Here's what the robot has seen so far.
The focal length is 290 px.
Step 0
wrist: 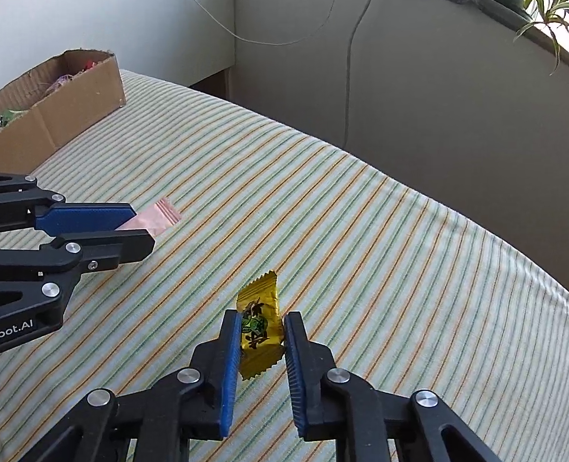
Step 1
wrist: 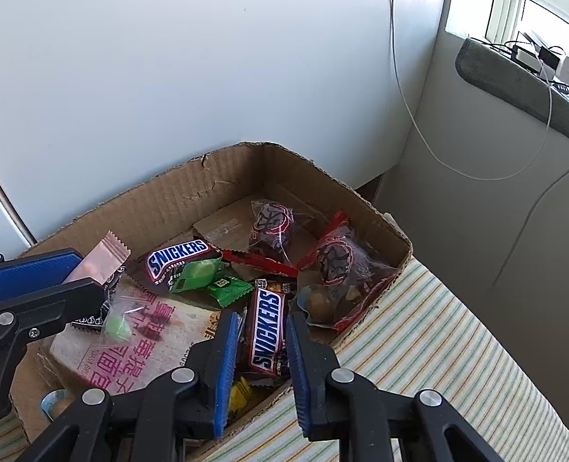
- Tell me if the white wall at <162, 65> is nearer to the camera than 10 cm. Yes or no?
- no
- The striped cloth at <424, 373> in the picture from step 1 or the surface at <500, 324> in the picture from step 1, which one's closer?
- the striped cloth at <424, 373> in the picture from step 1
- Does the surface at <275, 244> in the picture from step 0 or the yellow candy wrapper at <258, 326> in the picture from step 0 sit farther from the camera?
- the surface at <275, 244> in the picture from step 0
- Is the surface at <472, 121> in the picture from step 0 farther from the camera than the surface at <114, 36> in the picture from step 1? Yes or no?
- yes
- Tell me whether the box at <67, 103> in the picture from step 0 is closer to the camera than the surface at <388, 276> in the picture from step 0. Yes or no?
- no
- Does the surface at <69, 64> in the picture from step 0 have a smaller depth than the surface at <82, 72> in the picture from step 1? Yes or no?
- no
